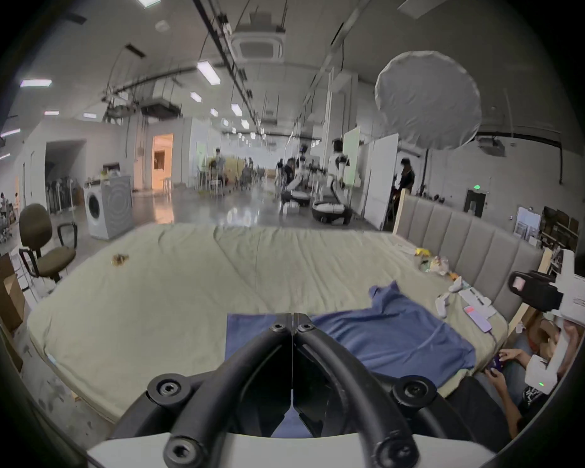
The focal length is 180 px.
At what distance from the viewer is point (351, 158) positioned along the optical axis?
396.5cm

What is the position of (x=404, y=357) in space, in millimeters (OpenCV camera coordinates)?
(288, 315, 326)

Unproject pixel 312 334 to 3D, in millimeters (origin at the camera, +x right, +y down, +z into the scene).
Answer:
(10, 51, 82)

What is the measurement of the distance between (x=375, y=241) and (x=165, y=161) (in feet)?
25.687

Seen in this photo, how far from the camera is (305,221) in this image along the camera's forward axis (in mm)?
3256

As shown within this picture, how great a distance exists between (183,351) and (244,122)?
8425 mm

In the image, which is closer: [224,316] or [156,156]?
[224,316]

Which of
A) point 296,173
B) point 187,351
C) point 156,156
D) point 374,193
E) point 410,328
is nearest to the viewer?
point 187,351

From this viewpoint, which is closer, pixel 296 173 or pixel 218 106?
pixel 296 173

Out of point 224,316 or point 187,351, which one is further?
point 224,316

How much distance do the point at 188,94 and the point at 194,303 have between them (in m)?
8.762

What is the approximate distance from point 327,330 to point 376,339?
138 millimetres

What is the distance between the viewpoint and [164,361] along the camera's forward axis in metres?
0.256

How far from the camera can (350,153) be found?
4029mm

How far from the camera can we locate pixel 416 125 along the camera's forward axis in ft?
3.295

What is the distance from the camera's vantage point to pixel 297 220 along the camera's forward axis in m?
3.326

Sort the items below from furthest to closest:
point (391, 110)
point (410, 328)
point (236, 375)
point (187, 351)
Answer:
1. point (391, 110)
2. point (410, 328)
3. point (187, 351)
4. point (236, 375)

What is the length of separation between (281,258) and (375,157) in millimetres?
3435

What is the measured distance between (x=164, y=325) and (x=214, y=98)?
8.536 meters

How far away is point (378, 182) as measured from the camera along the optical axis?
3.088 m

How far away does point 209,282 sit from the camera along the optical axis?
0.555 meters

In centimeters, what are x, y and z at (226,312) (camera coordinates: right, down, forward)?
(-18.2, 21.7, 44.2)

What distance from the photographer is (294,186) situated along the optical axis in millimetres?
4276
